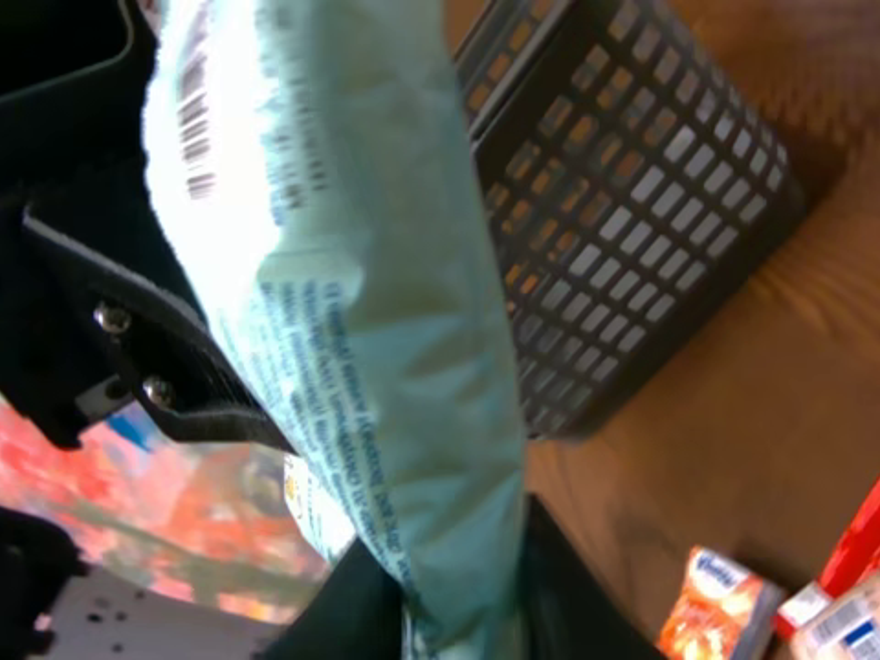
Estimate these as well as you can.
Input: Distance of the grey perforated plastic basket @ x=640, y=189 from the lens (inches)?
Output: 17.6 inches.
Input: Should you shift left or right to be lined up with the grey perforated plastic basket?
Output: Right.
